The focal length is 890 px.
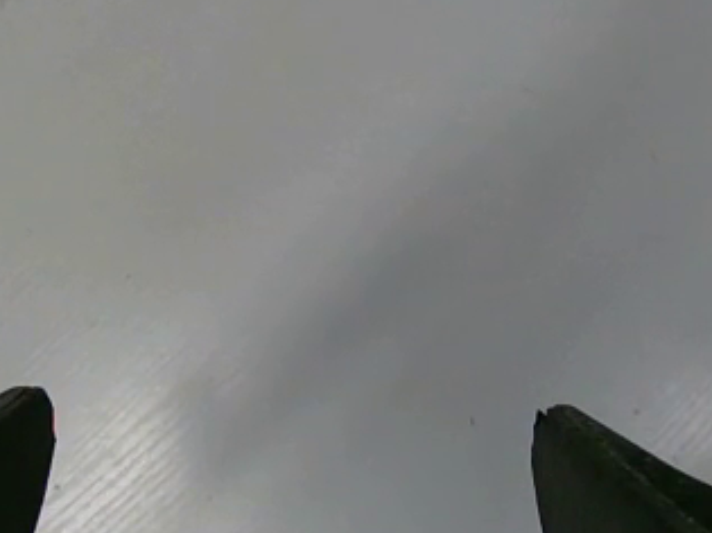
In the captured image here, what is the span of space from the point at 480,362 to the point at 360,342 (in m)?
0.053

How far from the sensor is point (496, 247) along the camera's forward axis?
39.6 centimetres

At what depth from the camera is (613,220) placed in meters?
0.403

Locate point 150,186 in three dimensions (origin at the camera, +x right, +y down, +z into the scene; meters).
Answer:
(-0.089, -0.034, 0.383)

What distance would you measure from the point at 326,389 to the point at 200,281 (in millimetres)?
72

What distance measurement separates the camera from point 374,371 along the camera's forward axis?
1.257ft

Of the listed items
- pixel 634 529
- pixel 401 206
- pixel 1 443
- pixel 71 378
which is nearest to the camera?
pixel 634 529

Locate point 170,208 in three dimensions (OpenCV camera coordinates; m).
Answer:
(-0.080, -0.025, 0.382)

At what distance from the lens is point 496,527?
1.249ft

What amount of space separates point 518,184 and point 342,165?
7.9 cm

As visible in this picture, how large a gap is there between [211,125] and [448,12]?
11.8 cm

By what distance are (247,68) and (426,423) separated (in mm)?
173

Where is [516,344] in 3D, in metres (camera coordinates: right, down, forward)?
(0.070, 0.034, 0.391)

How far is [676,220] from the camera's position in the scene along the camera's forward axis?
1.332 ft

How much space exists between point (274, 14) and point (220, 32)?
0.025 m

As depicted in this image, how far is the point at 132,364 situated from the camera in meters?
0.372

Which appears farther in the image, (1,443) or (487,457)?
(487,457)

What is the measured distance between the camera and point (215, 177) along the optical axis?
0.386 meters

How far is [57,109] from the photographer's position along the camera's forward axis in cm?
38.3

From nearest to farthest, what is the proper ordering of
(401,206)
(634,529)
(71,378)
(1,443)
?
(634,529)
(1,443)
(71,378)
(401,206)

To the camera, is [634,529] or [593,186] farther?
[593,186]

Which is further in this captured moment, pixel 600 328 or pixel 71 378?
pixel 600 328

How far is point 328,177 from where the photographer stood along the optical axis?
1.284ft
